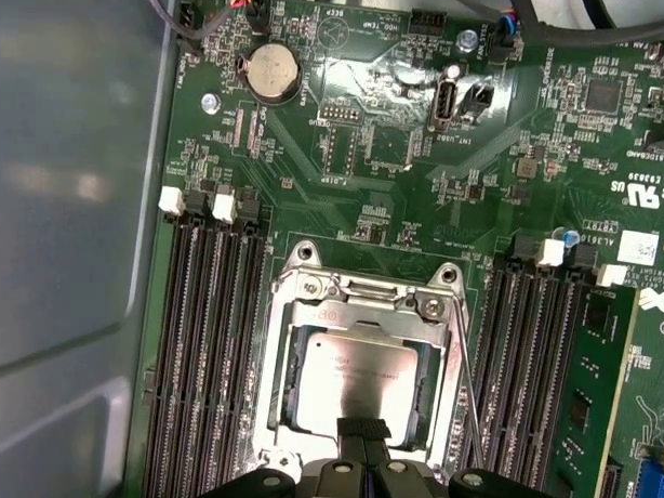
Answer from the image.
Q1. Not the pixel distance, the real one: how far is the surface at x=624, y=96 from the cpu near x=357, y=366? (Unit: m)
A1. I'd say 0.139 meters.

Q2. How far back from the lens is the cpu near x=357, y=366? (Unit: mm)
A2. Looks like 159 millimeters.

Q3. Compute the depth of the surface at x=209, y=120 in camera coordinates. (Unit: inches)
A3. Maybe 6.7 inches.

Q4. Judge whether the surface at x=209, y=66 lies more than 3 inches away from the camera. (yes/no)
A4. Yes.

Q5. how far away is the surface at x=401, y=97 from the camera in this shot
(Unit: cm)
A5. It's about 16.3 centimeters away.

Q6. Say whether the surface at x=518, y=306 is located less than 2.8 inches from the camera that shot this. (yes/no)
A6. No.

